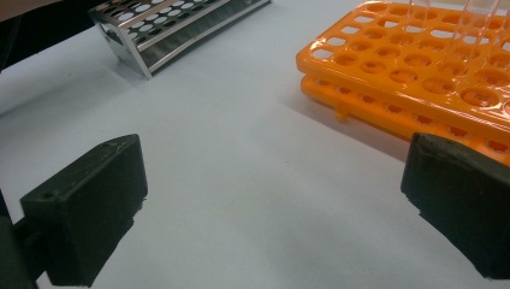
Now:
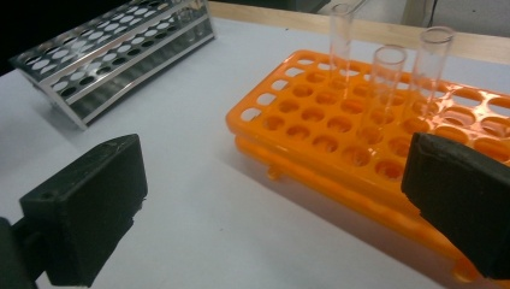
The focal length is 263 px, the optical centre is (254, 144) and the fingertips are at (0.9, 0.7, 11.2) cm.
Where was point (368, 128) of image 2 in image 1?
[451, 62]
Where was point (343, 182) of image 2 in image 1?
[422, 111]
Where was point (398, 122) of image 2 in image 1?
[485, 57]
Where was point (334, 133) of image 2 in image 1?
[413, 67]
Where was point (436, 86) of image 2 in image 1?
out of view
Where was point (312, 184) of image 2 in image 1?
[381, 123]
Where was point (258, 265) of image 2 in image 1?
[324, 193]
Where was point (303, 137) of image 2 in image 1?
[379, 71]
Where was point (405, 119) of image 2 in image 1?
[494, 55]
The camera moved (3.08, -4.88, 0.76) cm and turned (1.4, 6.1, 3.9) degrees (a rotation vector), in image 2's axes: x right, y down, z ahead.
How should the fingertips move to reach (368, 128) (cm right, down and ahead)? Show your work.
In image 1: (451, 62)
Lens distortion: small
With the camera's turn undone = (451, 62) rotated by (-1.4, -6.1, -3.9) degrees = (404, 63)
Parallax in y = 63 − 128 = -65 px
Pixels from centre = 63 − 144 = -81 px
Depth = (focal length × move down − pixels from centre × move ahead) / parallax = (263 × (-4.88) − (-81) × 0.76) / (-65) = (-1283.44 − (-61.56)) / (-65) = -1221.88 / (-65) = 18.8 cm
Right of the camera = (x − centre x) × depth / focal length = (368 − 254) × 18.8 / 263 = 8.1 cm
Down from the camera = (y − centre y) × depth / focal length = (128 − 144) × 18.8 / 263 = -1.1 cm
From the fingertips = (right, down, depth) − fingertips = (8.1, -1.1, 18.8) − (0.9, 0.7, 11.2) = (7.2, -1.8, 7.6) cm
Between the fingers? no
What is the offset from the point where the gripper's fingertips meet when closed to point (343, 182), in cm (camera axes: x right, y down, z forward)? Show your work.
In image 1: (422, 111)
Lens distortion: small
With the camera's turn undone = (422, 111) rotated by (-1.4, -6.1, -3.9) degrees = (382, 110)
Parallax in y = 110 − 182 = -72 px
Pixels from centre = 110 − 144 = -34 px
Depth = (focal length × move down − pixels from centre × move ahead) / parallax = (263 × (-4.88) − (-34) × 0.76) / (-72) = (-1283.44 − (-25.84)) / (-72) = -1257.6 / (-72) = 17.5 cm
Right of the camera = (x − centre x) × depth / focal length = (343 − 254) × 17.5 / 263 = 5.9 cm
Down from the camera = (y − centre y) × depth / focal length = (182 − 144) × 17.5 / 263 = 2.5 cm
From the fingertips = (right, down, depth) − fingertips = (5.9, 2.5, 17.5) − (0.9, 0.7, 11.2) = (5.0, 1.8, 6.3) cm
Between the fingers? no
